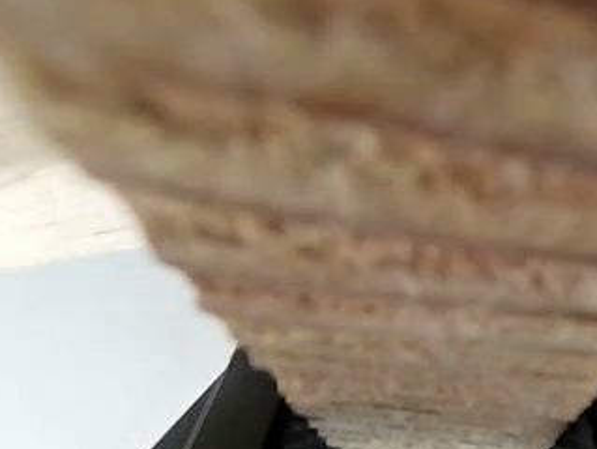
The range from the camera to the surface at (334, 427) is 73 mm.
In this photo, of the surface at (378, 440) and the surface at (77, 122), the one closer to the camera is the surface at (77, 122).
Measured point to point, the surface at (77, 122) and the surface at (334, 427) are 48 mm apart.
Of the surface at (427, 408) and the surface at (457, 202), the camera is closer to the surface at (457, 202).
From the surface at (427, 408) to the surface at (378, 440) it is 14 mm.
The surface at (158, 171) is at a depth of 47 mm.
